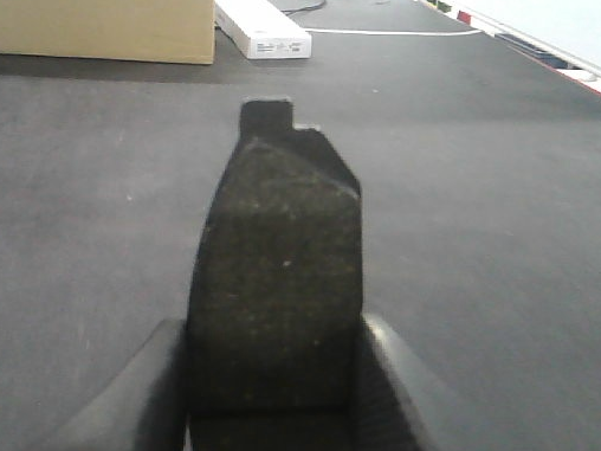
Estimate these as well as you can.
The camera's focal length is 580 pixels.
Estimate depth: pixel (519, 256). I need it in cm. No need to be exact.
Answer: 63
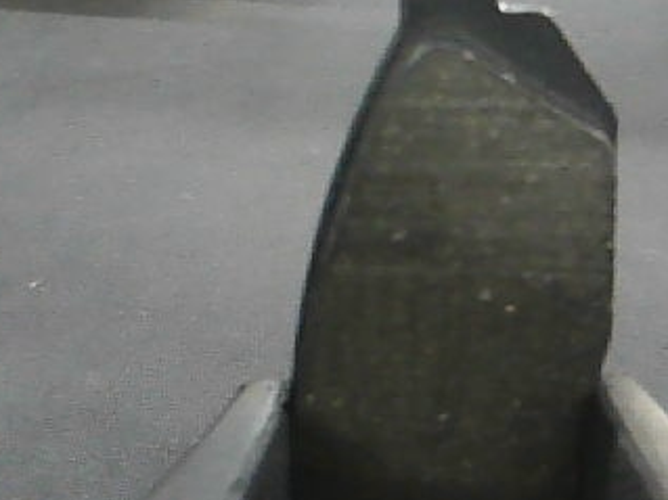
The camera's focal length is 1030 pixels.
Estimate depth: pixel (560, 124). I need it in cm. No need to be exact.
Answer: 12
